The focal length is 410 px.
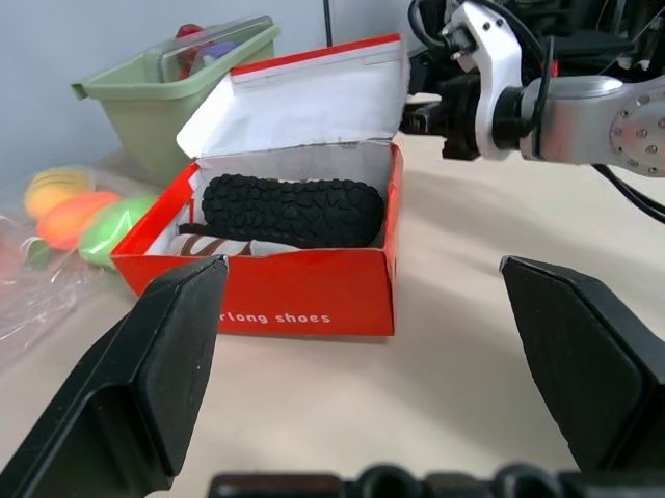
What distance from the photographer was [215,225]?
35.2cm

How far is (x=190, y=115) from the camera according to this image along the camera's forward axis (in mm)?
432

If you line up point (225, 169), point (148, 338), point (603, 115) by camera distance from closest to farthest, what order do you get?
point (148, 338) < point (603, 115) < point (225, 169)

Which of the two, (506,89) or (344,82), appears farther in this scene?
(344,82)

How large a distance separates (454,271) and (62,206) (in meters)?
0.418

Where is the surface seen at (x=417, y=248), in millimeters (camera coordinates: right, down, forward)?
(79, -4, 378)

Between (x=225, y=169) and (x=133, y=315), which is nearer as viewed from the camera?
(x=133, y=315)

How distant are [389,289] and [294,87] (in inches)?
11.42

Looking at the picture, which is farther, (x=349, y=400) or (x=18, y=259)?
(x=18, y=259)

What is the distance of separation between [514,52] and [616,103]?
0.247 feet

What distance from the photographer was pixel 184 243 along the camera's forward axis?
339mm

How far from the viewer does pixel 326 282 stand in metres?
0.262

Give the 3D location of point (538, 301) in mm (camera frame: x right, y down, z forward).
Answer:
(44, 10, 86)

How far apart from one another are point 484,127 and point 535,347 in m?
0.233

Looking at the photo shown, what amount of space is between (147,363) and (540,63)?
33.2cm

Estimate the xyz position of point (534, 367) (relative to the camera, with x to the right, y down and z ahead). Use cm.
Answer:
(4.4, 2.5, 8.7)

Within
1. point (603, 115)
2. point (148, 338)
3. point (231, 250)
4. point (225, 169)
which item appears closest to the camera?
point (148, 338)

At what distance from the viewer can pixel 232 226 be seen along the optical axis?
0.345 m

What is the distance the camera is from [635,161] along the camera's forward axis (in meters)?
0.238

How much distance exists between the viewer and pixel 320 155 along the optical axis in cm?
37.2

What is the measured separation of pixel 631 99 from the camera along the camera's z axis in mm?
231

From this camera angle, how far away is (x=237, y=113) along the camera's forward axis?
17.90 inches

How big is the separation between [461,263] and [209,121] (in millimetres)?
300
